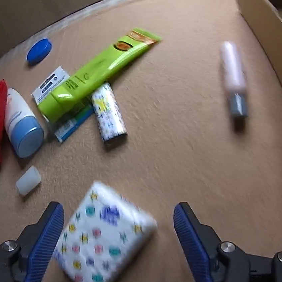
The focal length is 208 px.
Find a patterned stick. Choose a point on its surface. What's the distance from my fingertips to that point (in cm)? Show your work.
Where the fingertips would meet: pixel (119, 209), depth ≈ 12.9 cm
Patterned stick: pixel (108, 112), depth ≈ 19.1 cm
Forward = object depth - fingertip depth = 19.1 - 12.9 = 6.2 cm
Right of the fingertips ≈ -1.0 cm
Down from the fingertips ≈ -7.4 cm
Distance = √(forward² + right² + down²) = √(6.2² + (-1.0)² + (-7.4)²) = 9.7 cm
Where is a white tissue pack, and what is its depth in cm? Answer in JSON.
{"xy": [103, 241], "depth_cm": 13.6}
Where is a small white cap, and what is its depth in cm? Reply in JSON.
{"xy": [28, 180], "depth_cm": 21.0}
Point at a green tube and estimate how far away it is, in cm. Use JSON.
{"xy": [96, 73], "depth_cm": 20.7}
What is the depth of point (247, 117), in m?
0.143
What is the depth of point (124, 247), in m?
0.129
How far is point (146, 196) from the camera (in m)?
0.162
